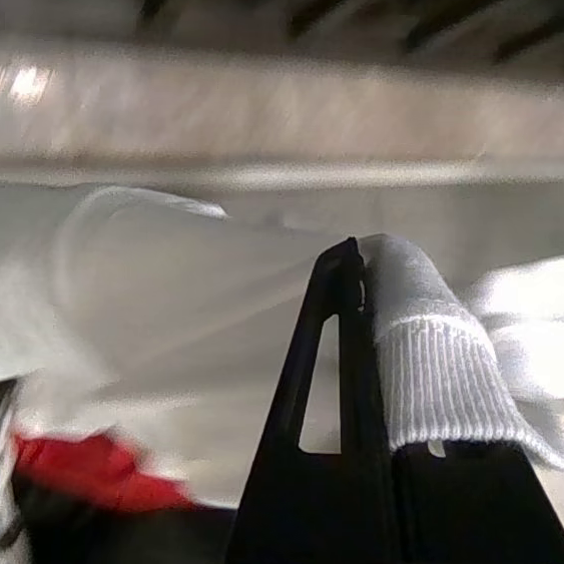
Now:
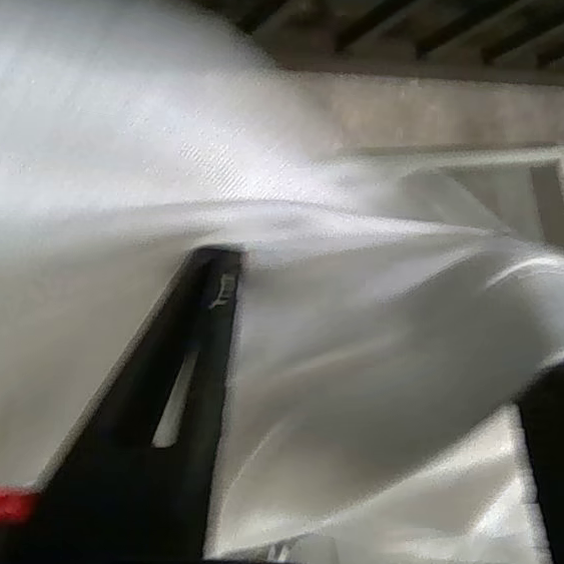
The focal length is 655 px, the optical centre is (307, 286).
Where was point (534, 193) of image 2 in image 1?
out of view
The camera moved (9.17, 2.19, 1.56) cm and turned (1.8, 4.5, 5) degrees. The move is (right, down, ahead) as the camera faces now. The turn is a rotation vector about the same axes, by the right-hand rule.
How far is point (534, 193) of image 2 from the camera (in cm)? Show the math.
Same point in image 1: out of view, so can't triangulate
Depth by eye ≈ 149.2 cm
